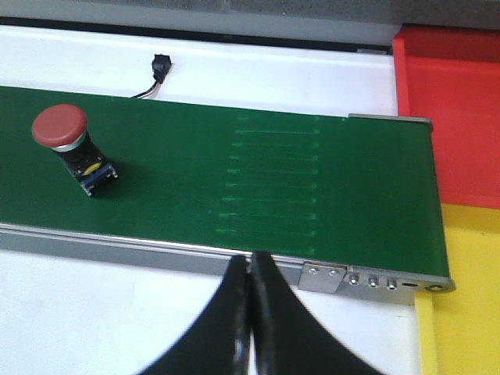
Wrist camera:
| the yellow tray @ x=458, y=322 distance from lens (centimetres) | 32.9 |
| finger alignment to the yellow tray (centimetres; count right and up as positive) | 17.7, -15.8 |
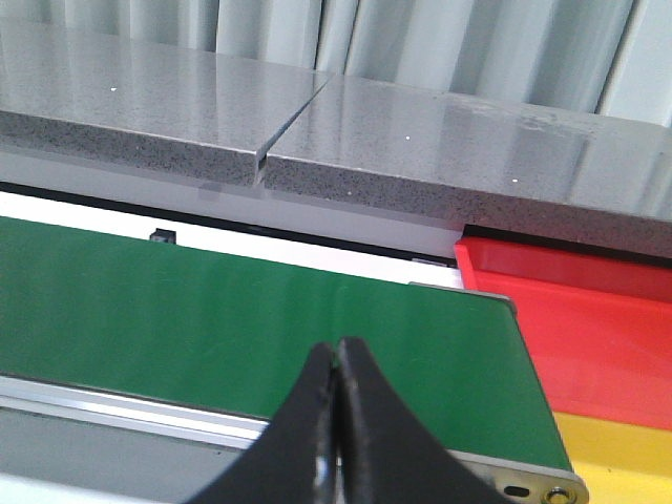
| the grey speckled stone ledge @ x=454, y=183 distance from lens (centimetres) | 51.0 |
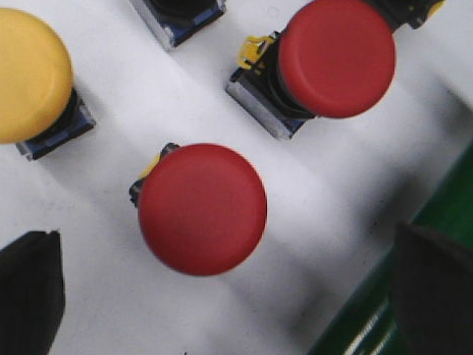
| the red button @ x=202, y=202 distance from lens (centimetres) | 14.7 |
